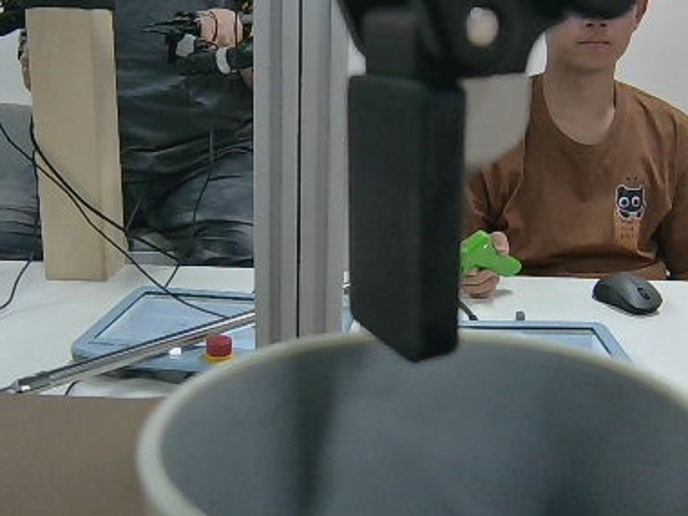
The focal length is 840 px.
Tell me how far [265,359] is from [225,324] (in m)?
0.798

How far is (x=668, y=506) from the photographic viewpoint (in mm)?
133

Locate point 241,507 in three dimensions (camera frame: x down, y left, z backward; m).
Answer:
(0.042, 0.017, -0.142)

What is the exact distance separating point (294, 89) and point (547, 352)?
0.423m

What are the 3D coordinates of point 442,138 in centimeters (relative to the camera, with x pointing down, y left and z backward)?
(-2.0, -1.6, -13.9)

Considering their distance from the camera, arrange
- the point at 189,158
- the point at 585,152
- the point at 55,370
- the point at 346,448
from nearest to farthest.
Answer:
the point at 346,448 < the point at 55,370 < the point at 585,152 < the point at 189,158

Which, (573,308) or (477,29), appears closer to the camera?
(477,29)

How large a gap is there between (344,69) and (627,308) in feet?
2.497

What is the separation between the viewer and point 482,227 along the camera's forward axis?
1488 millimetres

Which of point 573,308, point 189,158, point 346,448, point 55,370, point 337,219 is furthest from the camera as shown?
point 189,158

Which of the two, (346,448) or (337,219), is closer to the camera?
(346,448)

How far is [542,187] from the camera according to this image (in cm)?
146.1

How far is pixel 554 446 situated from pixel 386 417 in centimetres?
3.1

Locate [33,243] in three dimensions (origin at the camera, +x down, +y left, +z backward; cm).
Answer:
(-2.4, 51.2, -138.6)

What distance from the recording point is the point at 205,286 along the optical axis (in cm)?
119.7

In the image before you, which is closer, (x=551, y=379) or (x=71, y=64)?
(x=551, y=379)

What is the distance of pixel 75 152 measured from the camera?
1203 mm

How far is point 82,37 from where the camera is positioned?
115.6cm

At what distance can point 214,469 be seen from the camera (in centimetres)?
13.7

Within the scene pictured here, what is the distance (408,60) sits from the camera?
136mm

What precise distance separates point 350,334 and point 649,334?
39.62 inches

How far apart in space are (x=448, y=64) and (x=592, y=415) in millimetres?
65

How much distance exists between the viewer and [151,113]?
1.553 meters
